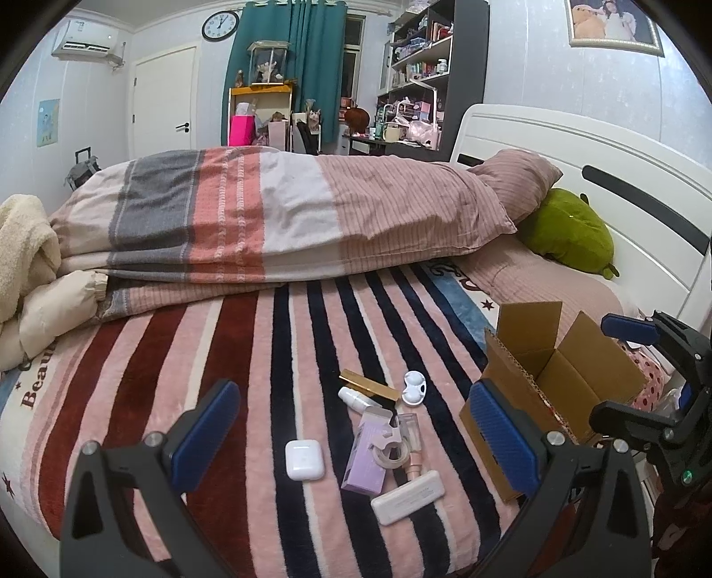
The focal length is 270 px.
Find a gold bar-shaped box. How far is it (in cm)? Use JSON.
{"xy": [366, 386], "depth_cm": 36.7}
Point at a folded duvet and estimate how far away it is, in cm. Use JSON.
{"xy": [276, 213], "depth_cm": 53.7}
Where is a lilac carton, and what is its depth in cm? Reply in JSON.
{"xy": [366, 458], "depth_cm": 26.6}
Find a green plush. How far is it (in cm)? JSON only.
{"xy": [565, 229], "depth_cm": 57.2}
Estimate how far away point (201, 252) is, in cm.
47.5
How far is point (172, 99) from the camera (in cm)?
182.4
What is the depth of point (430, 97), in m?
1.482
